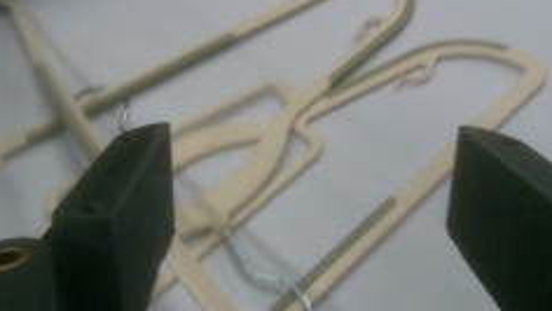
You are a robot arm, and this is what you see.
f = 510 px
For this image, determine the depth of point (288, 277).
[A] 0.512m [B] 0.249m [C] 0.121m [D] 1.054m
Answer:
[B]
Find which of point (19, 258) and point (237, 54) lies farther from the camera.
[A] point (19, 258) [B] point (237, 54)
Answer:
[B]
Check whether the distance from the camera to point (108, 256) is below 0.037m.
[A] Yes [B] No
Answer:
[B]
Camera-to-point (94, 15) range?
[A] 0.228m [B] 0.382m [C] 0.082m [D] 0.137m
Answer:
[B]
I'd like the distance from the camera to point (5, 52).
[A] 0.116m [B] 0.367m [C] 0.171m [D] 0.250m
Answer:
[B]
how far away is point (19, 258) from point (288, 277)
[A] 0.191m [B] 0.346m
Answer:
[A]
